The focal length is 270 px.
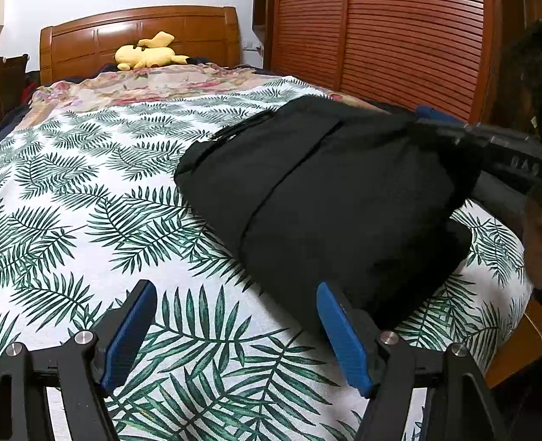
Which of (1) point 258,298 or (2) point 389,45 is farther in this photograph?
(2) point 389,45

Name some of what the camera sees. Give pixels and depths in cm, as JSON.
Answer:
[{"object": "wooden headboard", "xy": [140, 31], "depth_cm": 126.7}, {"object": "yellow plush toy", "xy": [148, 53], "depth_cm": 122.9}, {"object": "slatted wardrobe", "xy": [393, 15], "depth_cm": 67.6}, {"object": "leaf-print cover", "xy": [79, 229], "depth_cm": 25.3}, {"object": "large black garment", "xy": [333, 195], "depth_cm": 18.5}]

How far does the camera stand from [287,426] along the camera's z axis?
127 mm

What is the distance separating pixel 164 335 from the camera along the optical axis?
0.171 m

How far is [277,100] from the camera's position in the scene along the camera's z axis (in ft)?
2.621

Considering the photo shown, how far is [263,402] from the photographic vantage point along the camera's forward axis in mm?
139

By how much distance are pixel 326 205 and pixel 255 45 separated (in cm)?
201.9

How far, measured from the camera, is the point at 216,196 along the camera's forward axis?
243 millimetres

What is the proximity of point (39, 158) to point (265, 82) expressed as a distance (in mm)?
819

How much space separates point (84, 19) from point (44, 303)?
76.97 inches

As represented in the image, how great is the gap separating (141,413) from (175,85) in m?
1.266

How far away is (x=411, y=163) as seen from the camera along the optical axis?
173 millimetres

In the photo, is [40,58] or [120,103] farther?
[40,58]

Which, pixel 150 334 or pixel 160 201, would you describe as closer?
pixel 150 334

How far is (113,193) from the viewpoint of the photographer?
0.323 m

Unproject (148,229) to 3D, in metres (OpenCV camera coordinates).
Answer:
(-0.134, 0.011, 0.272)

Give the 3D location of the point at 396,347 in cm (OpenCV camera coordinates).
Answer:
(4.3, 4.1, 7.4)

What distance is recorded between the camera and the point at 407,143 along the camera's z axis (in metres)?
0.183
